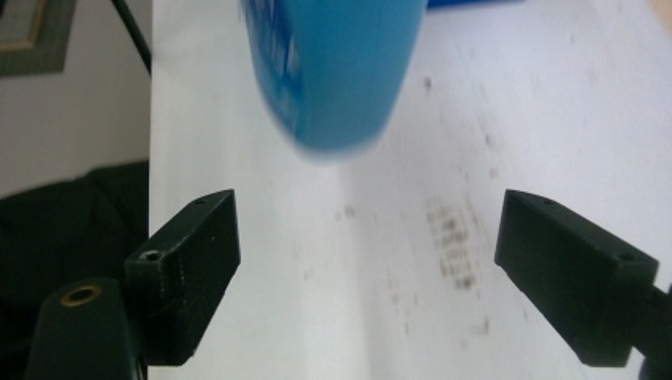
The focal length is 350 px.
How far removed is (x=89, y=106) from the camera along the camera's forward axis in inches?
43.23

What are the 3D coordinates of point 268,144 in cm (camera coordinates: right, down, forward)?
(-5.8, -3.9, 30.1)

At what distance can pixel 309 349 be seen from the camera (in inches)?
9.69

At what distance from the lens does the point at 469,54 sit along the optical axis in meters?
0.329

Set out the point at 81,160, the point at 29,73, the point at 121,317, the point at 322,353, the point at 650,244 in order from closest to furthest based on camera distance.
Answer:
the point at 121,317 → the point at 322,353 → the point at 650,244 → the point at 81,160 → the point at 29,73

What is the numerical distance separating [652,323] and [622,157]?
0.298 metres

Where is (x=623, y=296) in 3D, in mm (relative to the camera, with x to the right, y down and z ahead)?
(54, 20, 65)

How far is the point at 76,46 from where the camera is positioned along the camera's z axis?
3.873 feet

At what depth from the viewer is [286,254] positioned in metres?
0.269

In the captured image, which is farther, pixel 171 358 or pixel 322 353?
pixel 322 353

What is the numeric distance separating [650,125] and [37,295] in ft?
1.980

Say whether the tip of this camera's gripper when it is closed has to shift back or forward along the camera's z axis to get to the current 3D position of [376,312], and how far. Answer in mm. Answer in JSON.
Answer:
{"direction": "forward", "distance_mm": 140}

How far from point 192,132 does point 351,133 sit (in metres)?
0.257

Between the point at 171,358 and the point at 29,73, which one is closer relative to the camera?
the point at 171,358

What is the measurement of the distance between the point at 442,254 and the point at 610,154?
17.4 centimetres

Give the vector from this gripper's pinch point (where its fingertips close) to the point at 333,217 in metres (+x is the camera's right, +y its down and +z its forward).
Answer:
(-0.010, 0.016, 0.165)

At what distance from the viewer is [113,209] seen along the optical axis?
38.0 cm

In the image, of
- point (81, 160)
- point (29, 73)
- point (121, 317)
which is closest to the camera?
point (121, 317)

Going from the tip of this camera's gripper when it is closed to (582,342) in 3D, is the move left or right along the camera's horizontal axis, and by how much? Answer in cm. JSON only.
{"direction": "right", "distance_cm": 4.3}

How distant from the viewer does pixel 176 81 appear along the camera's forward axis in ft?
1.071

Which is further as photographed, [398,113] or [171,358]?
[398,113]

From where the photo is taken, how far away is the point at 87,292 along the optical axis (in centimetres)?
6.4

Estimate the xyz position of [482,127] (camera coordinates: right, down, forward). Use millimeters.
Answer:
(129, -55, 302)

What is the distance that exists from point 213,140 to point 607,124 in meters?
0.349

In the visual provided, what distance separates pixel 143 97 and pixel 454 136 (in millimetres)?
1108

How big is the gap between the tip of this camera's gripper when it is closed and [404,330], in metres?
0.171

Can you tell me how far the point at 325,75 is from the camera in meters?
0.075
